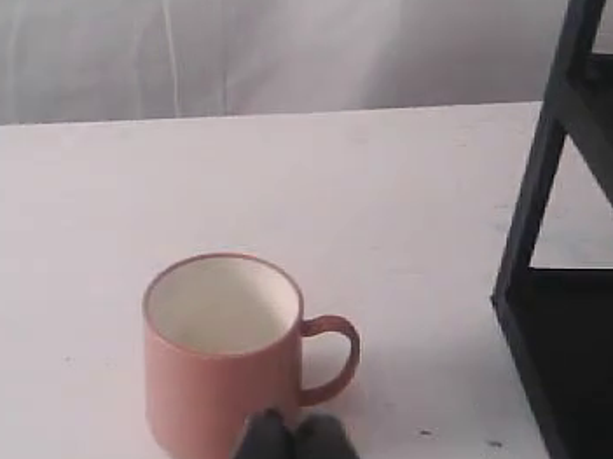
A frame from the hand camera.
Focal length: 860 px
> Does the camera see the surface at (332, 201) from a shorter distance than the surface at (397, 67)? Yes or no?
yes
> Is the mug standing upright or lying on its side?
The mug is standing upright.
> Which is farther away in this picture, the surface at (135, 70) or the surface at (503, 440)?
the surface at (135, 70)
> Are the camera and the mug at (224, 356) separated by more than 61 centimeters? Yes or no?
no
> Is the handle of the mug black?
No, it's pink.
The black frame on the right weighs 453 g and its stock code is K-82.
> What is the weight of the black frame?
453 g
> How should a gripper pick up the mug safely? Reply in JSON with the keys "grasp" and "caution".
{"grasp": "hold it by the handle or pinch the side wall at the rim", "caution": "use a gentle grip and avoid knocking it against the table"}
